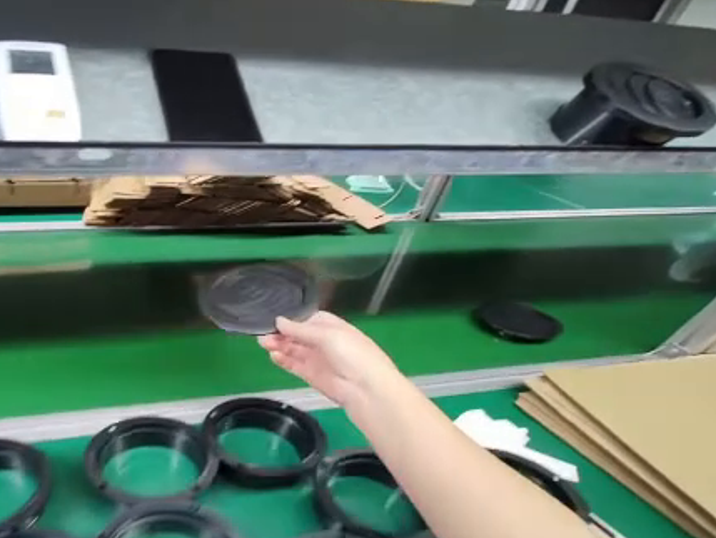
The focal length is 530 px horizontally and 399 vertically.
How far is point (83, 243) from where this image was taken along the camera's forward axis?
3.657ft

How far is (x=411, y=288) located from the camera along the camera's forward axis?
5.258 ft

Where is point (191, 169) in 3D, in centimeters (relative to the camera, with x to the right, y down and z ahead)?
(-11.4, -9.3, 36.9)

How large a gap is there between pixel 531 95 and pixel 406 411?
0.456 metres

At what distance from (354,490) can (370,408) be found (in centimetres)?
17.2

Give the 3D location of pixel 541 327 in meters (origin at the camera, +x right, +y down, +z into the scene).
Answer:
(0.264, 0.125, 0.927)

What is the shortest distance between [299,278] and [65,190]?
754 millimetres

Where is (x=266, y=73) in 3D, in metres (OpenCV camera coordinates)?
(-0.084, -0.226, 0.499)

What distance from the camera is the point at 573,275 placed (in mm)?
2184

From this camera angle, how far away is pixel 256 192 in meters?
1.076

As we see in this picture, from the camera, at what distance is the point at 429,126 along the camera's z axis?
0.535 m

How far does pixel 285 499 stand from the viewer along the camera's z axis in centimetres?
51.1

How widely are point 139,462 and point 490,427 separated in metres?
0.420

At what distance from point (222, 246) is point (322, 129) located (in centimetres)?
83.5

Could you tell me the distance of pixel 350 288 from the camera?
1.843m

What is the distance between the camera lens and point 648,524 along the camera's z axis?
588 mm

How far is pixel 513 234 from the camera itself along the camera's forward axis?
1.716 metres
